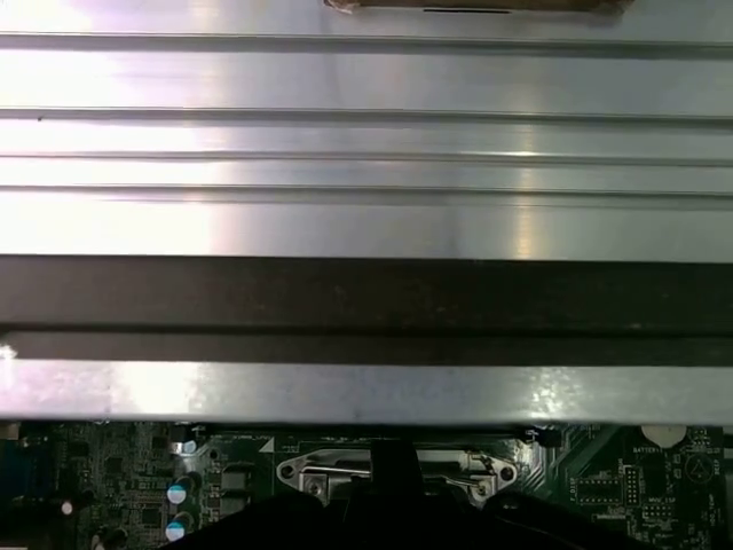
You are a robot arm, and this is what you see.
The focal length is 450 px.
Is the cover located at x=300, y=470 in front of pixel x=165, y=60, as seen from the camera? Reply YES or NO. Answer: YES.
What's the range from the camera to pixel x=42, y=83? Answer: Approx. 0.232 metres.
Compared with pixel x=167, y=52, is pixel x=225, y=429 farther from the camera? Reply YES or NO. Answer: NO.
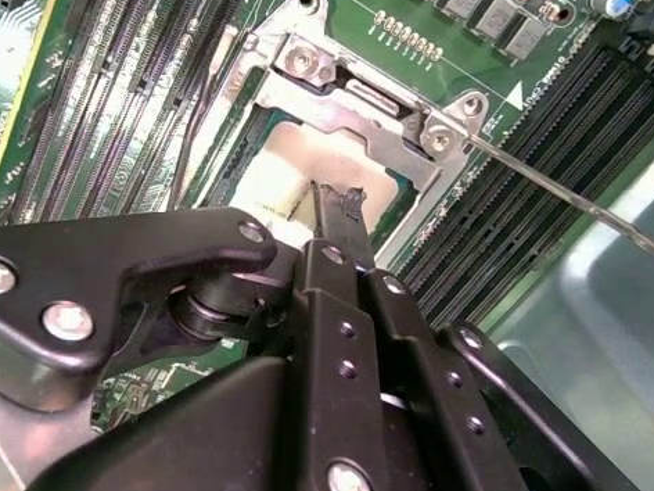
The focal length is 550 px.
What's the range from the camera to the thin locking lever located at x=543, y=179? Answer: Approx. 0.132 metres.
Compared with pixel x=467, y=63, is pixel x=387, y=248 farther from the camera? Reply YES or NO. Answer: YES.
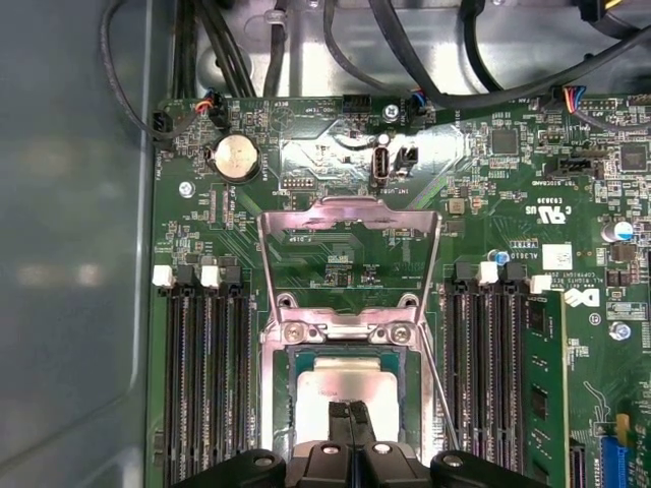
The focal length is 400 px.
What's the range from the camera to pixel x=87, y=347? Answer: Approx. 0.143 metres.
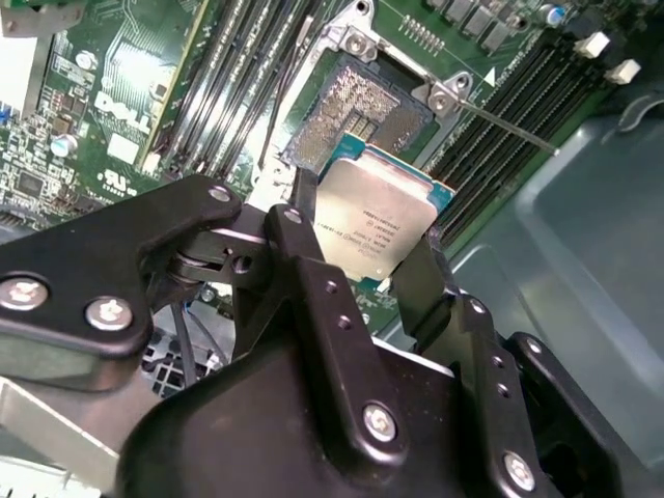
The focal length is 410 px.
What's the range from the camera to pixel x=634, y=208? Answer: Approx. 0.160 metres.
